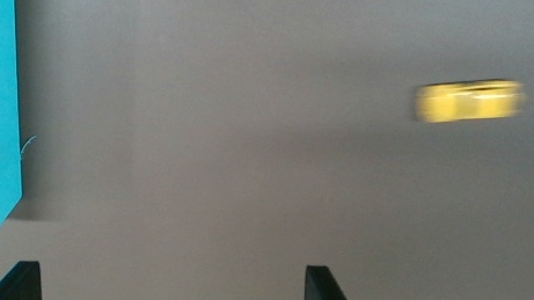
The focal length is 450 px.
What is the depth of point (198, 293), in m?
0.650
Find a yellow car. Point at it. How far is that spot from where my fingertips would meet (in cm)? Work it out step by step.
Where the fingertips would meet: at (173, 290), depth ≈ 16.4 cm
Yellow car: at (495, 97), depth ≈ 55.7 cm
Forward = object depth − fingertip depth = 55.7 − 16.4 = 39.3 cm
Right of the fingertips ≈ 37.7 cm
Down from the fingertips ≈ -9.1 cm
Total distance = √(forward² + right² + down²) = √(39.3² + 37.7² + (-9.1)²) = 55.2 cm
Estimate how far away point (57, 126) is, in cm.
60.0
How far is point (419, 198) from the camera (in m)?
0.600
